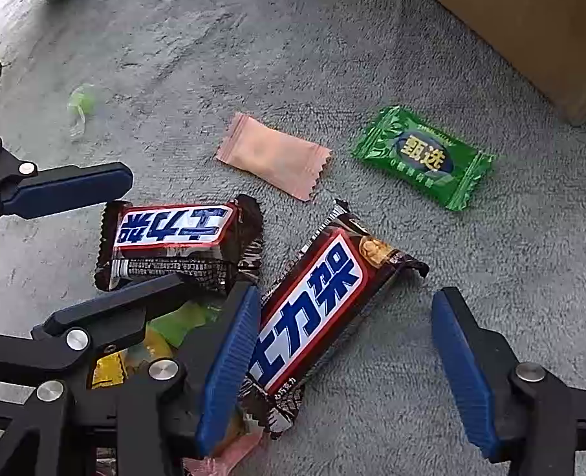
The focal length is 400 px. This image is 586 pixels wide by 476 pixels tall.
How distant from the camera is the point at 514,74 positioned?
0.129 meters

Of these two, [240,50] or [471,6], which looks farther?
[240,50]

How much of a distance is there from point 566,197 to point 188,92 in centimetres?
17.4

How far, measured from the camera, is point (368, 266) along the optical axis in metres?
0.115

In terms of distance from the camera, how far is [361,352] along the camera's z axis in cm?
12.9

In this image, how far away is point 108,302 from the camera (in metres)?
0.119

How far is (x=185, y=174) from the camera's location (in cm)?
17.2

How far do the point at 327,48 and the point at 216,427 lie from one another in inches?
6.06

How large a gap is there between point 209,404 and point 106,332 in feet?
0.193

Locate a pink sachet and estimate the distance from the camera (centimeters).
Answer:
(272, 156), 15.5 centimeters

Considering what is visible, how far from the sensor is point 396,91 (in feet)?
0.478

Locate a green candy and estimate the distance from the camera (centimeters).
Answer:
[421,156], 13.2 centimeters

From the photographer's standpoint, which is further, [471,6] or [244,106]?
[244,106]

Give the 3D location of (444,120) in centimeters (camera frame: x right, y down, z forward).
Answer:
(5.6, -4.3, 13.6)

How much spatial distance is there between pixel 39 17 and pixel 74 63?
15.3 centimetres

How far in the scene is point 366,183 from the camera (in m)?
0.142

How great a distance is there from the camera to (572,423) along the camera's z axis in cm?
5.4

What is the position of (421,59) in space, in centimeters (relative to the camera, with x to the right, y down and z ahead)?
(5.2, -7.2, 14.5)

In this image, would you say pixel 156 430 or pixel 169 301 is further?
pixel 169 301
